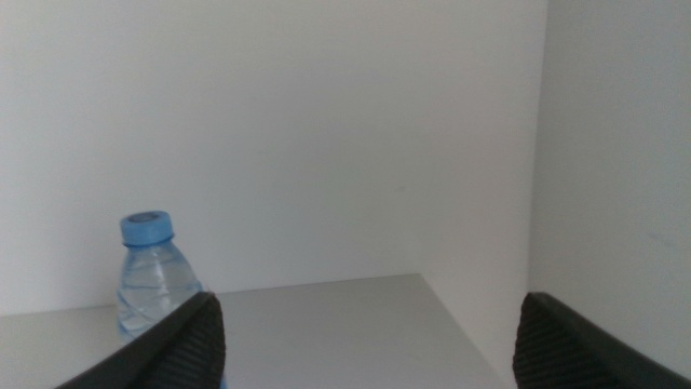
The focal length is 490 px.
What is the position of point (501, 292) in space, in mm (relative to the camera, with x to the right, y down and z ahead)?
(217, 127, 653)

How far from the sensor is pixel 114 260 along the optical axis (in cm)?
53.9

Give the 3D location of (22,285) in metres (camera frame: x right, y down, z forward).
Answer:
(-0.341, 0.095, 0.528)

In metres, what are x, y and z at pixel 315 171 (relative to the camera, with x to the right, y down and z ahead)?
(-0.026, -0.029, 0.553)

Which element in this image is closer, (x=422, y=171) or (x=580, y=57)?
(x=580, y=57)

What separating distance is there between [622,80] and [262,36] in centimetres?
34.5

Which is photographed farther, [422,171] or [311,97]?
[422,171]

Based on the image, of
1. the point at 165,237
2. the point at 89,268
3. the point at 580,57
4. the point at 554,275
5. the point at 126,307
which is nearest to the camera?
the point at 165,237

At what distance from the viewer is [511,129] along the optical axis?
57.9 centimetres

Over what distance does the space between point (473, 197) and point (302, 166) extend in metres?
0.215

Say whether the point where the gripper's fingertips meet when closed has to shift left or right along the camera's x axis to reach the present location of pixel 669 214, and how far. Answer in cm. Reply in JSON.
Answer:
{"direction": "right", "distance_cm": 27.3}

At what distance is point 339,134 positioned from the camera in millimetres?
545

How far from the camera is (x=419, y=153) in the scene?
0.569 m

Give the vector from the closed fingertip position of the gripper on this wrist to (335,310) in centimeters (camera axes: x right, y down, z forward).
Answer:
(-1.1, 9.5, 42.8)

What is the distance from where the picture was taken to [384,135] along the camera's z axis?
0.555m

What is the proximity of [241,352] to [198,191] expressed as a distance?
0.586ft

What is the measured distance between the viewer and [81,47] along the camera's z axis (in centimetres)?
47.3

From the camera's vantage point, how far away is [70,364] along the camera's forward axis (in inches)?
18.02

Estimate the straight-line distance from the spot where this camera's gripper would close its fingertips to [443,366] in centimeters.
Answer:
35.8

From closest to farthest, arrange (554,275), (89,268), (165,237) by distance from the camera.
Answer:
(165,237) → (89,268) → (554,275)

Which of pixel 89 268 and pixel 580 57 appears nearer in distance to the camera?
pixel 580 57

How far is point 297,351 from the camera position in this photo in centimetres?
47.1

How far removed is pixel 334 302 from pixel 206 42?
31.4 cm

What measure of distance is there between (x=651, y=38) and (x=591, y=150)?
0.121 meters

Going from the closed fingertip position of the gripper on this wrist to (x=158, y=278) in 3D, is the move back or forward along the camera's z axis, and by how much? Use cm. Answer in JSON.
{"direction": "forward", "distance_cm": 19.4}

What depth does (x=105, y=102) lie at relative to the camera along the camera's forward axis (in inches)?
19.34

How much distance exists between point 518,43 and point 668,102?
185 millimetres
